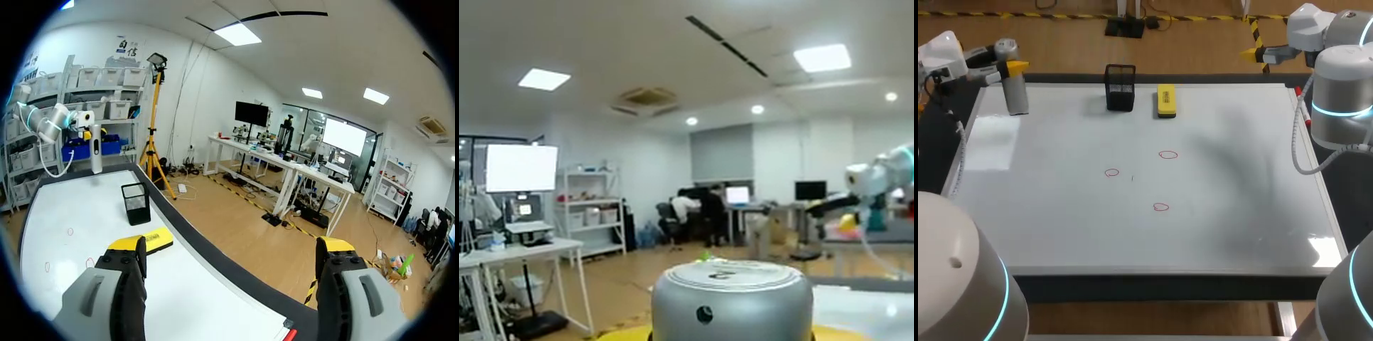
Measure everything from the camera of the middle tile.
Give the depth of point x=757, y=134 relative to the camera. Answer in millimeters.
5309mm
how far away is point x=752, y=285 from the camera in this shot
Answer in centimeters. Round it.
7cm
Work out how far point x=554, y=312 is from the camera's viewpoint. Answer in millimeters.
2175mm
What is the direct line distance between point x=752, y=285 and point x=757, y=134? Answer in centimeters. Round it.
545cm
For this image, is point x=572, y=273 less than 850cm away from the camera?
yes
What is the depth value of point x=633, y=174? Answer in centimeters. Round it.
556cm
